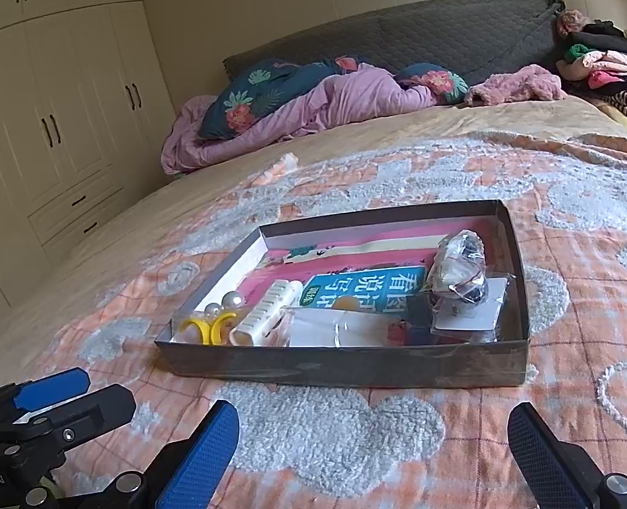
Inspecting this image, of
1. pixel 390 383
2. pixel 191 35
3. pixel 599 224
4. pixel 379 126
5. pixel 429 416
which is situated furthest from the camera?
pixel 191 35

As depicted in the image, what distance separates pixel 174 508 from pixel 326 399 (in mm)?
191

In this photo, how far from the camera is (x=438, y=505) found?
150 millimetres

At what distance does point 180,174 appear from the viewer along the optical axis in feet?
5.861

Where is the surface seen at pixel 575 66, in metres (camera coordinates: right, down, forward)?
(1.100, -0.913, 1.190)

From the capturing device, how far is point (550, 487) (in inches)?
2.51

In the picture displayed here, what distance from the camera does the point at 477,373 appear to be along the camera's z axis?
0.201m

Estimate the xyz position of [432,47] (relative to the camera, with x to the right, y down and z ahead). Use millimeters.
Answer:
(598, -1180, 1743)

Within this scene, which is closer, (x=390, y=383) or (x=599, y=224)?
(x=390, y=383)

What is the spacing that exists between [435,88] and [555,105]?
534 millimetres

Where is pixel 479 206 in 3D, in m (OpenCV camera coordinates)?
(0.176, -0.056, 0.367)

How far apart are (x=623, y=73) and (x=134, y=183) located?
2982mm

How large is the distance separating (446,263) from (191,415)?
0.746 feet

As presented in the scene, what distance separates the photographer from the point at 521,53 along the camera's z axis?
5.035ft

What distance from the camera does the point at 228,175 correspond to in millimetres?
1253

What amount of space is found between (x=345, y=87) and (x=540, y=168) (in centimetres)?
115.9

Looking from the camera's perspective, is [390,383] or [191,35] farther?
[191,35]

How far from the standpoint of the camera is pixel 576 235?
310mm

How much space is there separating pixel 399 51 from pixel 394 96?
2.049 feet

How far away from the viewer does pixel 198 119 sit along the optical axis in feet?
5.726

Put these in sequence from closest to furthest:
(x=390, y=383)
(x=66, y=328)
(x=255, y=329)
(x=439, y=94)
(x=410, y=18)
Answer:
(x=390, y=383) → (x=255, y=329) → (x=66, y=328) → (x=439, y=94) → (x=410, y=18)

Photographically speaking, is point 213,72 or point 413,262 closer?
point 413,262

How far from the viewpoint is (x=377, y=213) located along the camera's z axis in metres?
0.420
